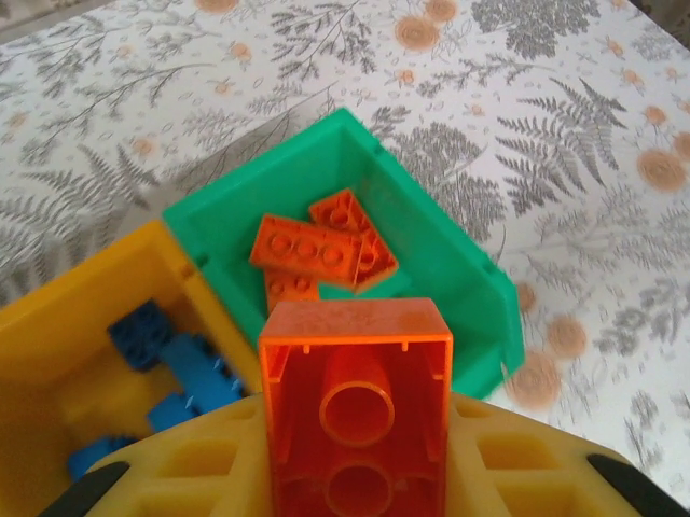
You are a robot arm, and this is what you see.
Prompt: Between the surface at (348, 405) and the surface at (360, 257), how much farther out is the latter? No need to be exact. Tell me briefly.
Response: The surface at (360, 257) sits 17cm further back.

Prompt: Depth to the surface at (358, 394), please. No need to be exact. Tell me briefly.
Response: That's 9cm.

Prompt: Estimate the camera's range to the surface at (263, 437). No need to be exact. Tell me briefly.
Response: Around 7cm.

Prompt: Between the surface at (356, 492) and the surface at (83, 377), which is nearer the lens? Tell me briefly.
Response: The closer one is the surface at (356, 492).

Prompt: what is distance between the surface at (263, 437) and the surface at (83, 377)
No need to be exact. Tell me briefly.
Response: That's roughly 23cm.

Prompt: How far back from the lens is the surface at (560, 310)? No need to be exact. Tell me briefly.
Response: About 29cm.

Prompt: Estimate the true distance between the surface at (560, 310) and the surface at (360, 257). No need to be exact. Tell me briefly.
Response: Around 15cm, point to point.

